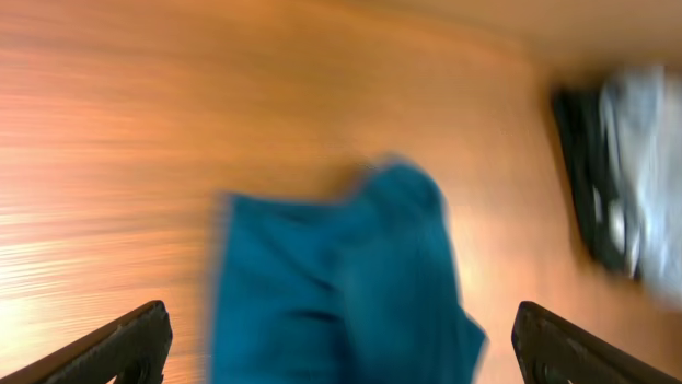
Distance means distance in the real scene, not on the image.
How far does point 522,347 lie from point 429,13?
0.407 metres

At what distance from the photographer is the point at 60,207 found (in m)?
0.249

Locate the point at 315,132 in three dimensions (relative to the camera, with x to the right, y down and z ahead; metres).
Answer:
(-0.024, -0.056, 0.339)

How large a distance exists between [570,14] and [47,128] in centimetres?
53.9

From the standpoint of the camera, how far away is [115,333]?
0.074m

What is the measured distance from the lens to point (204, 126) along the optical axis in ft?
0.978

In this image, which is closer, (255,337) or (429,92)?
(255,337)

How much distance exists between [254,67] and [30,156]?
18.1cm

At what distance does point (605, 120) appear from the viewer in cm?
44.9

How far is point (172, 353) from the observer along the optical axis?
26.0 cm

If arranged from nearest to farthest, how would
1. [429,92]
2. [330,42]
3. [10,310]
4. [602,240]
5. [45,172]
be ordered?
[10,310] → [45,172] → [330,42] → [429,92] → [602,240]

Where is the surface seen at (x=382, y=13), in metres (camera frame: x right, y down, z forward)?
(0.047, -0.200, 0.396)

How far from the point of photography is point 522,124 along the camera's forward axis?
0.462 metres

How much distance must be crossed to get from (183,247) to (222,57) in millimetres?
168

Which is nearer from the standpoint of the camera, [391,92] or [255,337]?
[255,337]

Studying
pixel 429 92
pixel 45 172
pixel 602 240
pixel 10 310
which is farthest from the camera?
pixel 602 240

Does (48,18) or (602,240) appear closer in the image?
(48,18)

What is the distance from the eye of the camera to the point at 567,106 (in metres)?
0.475

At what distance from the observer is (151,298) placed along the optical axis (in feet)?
0.858

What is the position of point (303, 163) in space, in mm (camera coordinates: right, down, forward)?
(-34, -26, 328)

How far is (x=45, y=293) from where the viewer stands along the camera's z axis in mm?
238

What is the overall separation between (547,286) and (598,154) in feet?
0.602

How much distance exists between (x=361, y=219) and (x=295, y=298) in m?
0.082
